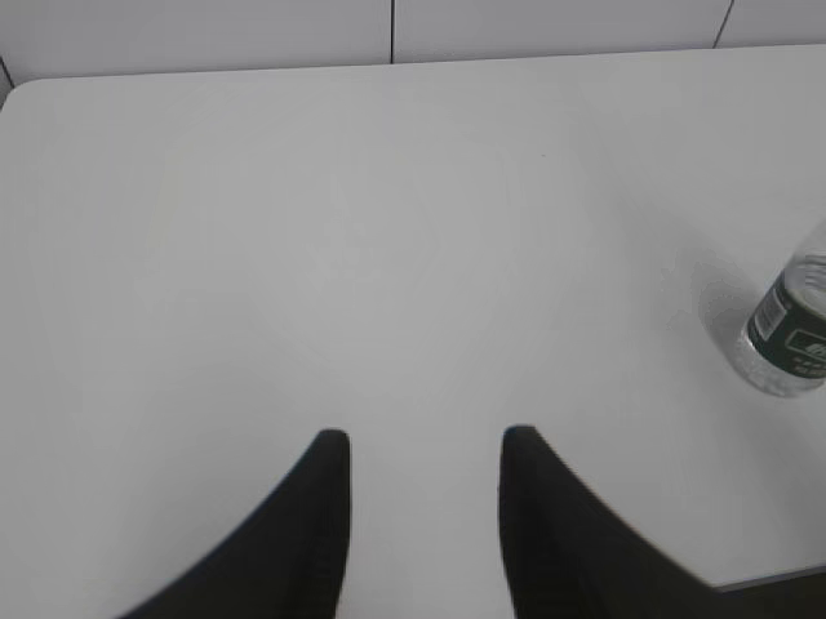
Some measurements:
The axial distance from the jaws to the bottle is 272 millimeters.
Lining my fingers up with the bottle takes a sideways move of 231 millimeters right.
